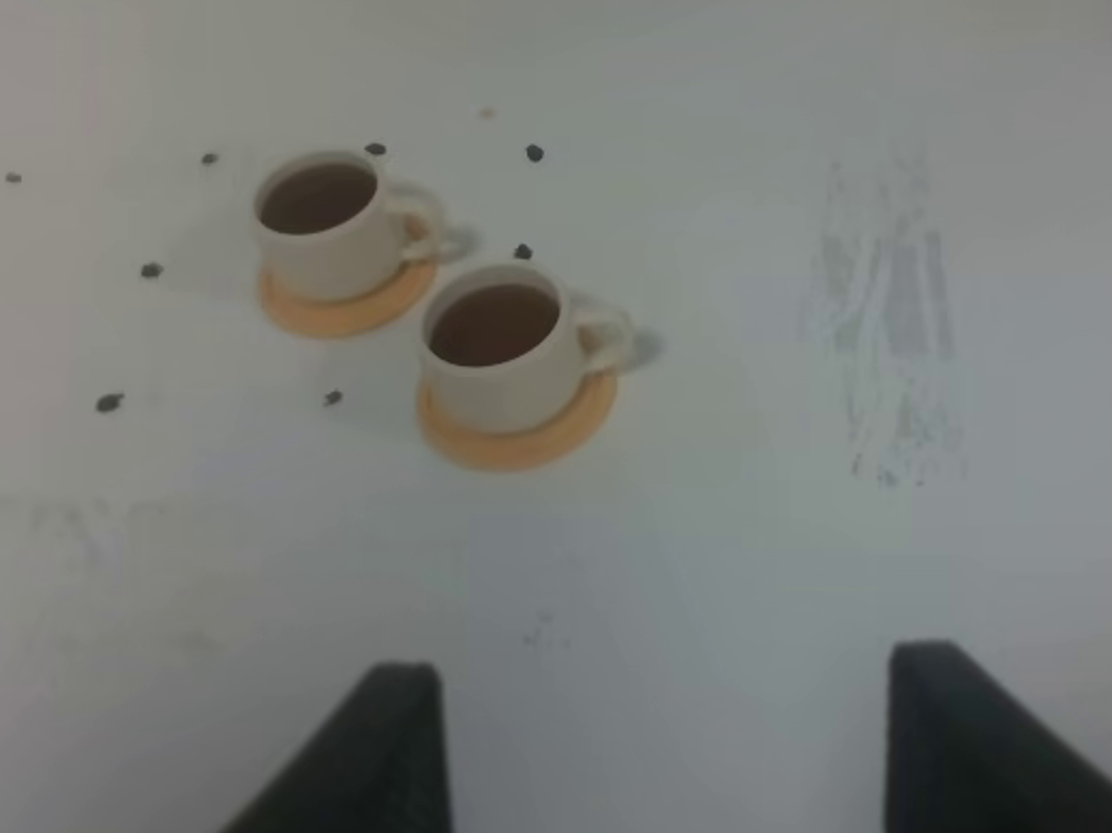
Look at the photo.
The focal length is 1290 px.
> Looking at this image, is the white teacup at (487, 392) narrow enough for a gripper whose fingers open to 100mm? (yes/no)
yes
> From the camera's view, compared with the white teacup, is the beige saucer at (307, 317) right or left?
left
